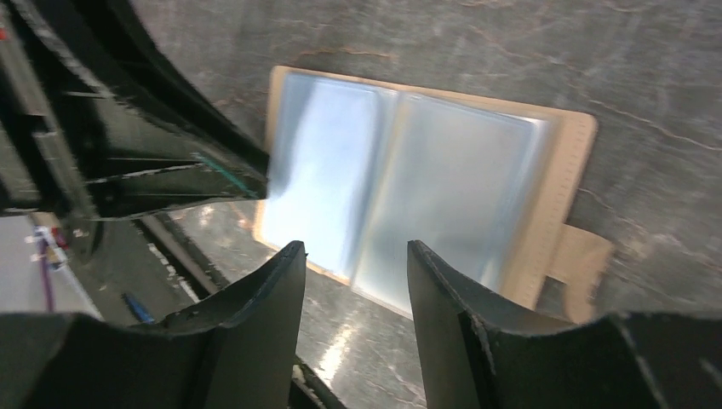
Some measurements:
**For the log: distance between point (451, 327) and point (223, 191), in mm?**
145 millimetres

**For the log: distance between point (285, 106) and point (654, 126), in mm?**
169 millimetres

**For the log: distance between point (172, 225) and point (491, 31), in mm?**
255 millimetres

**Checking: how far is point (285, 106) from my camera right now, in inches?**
8.2 inches

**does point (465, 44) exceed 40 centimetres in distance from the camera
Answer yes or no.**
no

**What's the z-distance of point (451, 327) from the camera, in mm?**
78 millimetres

